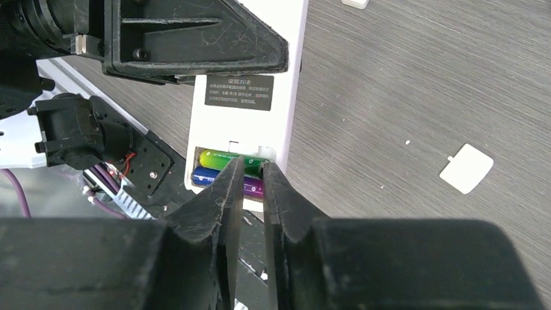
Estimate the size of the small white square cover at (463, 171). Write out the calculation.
Actual size ≈ 4.9 cm
Edge pixels: (453, 186), (478, 150)
Apparent size = √((478 - 453)² + (186 - 150)²) = 44 px
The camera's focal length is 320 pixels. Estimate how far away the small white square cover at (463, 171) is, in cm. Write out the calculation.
Distance = focal length · actual size / apparent size = 320 · 4.9 / 44 = 35.6 cm
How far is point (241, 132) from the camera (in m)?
0.16
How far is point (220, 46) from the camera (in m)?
0.15
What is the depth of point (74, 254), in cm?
3.2
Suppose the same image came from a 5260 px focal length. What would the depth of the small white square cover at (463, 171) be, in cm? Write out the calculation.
Distance = focal length · actual size / apparent size = 5260 · 4.9 / 44 = 585.8 cm
